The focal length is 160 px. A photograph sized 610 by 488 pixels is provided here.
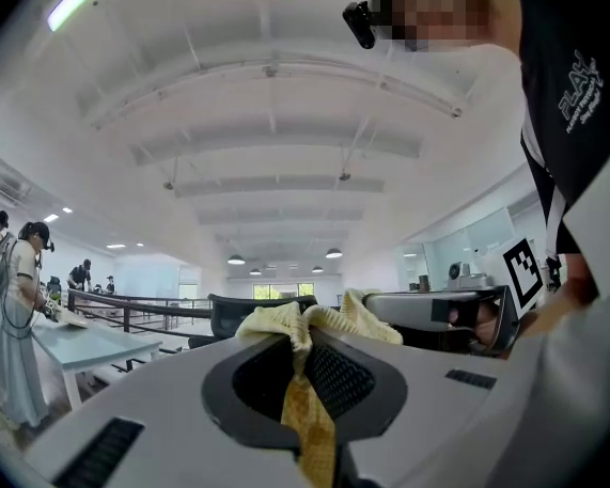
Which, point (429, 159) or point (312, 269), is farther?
point (312, 269)

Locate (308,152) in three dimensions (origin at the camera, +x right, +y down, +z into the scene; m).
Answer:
(0.077, -1.854, 2.999)

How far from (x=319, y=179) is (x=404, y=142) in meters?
2.07

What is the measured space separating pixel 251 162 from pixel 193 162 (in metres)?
1.27

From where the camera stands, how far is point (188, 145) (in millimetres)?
2287

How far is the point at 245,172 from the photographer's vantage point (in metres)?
3.40

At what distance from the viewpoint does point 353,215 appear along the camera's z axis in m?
5.43

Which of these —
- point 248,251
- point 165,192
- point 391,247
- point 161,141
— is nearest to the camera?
point 161,141

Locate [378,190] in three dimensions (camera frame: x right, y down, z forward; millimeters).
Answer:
(2040, -1474, 4152)

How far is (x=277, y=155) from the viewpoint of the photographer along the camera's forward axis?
3022 mm

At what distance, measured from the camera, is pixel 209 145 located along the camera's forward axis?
7.803ft

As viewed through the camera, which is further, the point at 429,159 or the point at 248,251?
the point at 248,251

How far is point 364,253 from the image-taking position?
572.6 cm

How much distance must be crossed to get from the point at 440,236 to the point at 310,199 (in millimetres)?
4247

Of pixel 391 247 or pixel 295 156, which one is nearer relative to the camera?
pixel 295 156

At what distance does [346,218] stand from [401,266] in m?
2.32

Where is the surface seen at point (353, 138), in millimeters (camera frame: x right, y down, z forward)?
(912, -1977, 2659)

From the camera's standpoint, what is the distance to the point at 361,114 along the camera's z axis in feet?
7.14

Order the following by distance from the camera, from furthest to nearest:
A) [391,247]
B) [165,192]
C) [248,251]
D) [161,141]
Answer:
[248,251], [391,247], [165,192], [161,141]

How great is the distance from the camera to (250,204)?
457.9cm

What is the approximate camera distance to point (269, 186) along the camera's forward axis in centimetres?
380.8

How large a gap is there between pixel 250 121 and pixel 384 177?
3371mm

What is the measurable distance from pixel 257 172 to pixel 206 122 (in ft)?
5.15
